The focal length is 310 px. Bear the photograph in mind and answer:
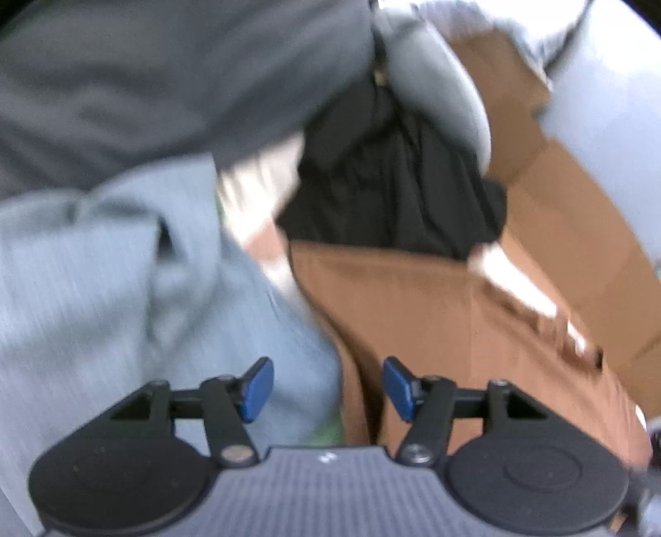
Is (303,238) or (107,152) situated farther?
(303,238)

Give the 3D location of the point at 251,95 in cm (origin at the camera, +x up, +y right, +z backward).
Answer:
(16.2, -6.2, -20.9)

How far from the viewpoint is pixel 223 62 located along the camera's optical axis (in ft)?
0.567

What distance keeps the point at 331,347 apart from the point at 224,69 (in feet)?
0.729

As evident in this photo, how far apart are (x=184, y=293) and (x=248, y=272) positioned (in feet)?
0.204

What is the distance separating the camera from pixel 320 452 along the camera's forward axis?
65 millimetres

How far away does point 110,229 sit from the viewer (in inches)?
4.80

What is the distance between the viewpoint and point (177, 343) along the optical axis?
0.504 feet

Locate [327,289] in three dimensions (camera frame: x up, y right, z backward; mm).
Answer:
(2, 1, -219)

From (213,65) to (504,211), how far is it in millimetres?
331

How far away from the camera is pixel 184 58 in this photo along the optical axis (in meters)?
0.150

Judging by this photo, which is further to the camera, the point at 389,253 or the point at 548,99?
the point at 548,99

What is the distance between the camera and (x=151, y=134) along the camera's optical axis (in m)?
0.172

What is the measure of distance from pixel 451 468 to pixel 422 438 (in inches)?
0.43

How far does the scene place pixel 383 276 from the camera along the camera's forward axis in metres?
0.237

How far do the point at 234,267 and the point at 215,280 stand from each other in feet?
0.069

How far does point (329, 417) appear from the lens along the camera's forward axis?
17.6cm

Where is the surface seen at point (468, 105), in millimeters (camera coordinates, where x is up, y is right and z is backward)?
(200, 152, -257)

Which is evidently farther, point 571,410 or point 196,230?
point 571,410

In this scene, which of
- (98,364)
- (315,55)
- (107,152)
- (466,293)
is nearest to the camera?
(98,364)

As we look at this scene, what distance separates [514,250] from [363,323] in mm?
443

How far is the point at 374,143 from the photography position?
27.6cm

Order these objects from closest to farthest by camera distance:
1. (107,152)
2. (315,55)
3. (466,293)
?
(107,152), (315,55), (466,293)
